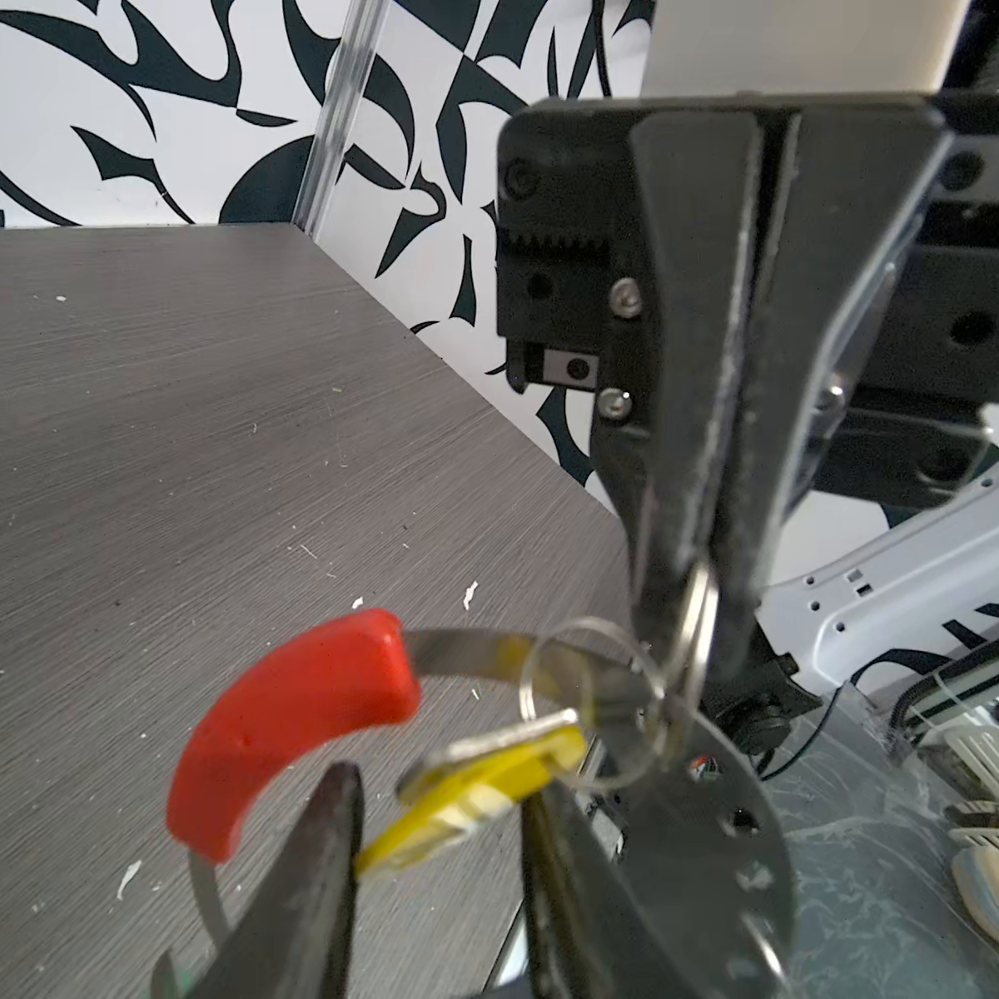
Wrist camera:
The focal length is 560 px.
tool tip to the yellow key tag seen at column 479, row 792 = 2.2cm.
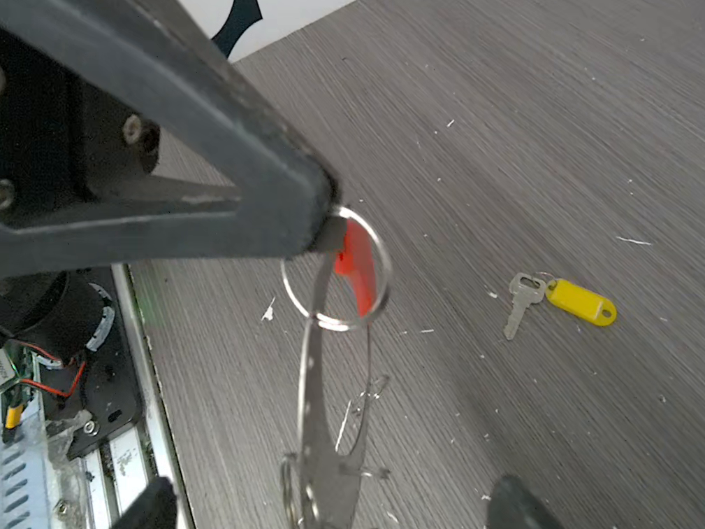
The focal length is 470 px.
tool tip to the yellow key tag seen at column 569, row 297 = 30.4cm.
